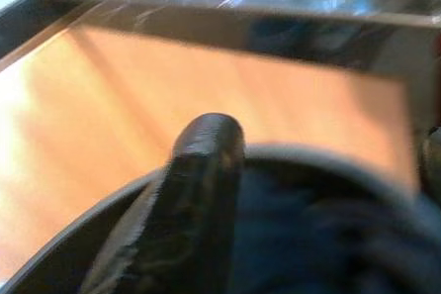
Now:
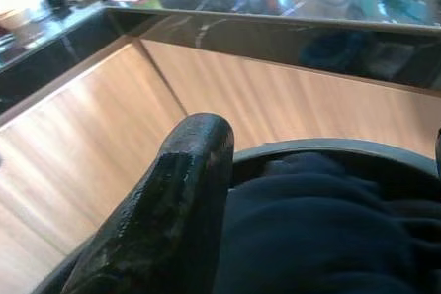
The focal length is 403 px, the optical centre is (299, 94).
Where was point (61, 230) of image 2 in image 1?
[3, 230]
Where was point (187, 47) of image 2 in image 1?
[128, 31]
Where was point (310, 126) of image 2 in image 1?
[259, 109]
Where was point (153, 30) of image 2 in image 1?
[89, 15]
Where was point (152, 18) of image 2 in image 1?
[86, 3]
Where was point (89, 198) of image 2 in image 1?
[32, 194]
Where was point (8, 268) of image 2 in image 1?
out of view
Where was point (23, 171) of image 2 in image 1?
out of view
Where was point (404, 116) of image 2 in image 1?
[349, 97]
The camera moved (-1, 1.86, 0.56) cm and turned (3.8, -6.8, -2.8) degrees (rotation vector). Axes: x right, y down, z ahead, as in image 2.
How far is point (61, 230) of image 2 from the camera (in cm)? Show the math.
In image 1: (3, 230)
Lens distortion: small
Corrected for the turn = (3, 230) rotated by (-3.8, 6.8, 2.8) degrees = (59, 236)
Disparity in y = 236 − 230 = 6 px, too small to triangulate
Depth by eye ≈ 112.2 cm
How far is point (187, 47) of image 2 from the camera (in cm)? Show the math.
In image 1: (128, 31)
Lens distortion: small
Corrected for the turn = (128, 31) rotated by (-3.8, 6.8, 2.8) degrees = (186, 53)
Disparity in y = 53 − 47 = 6 px, too small to triangulate
Depth by eye ≈ 98.5 cm
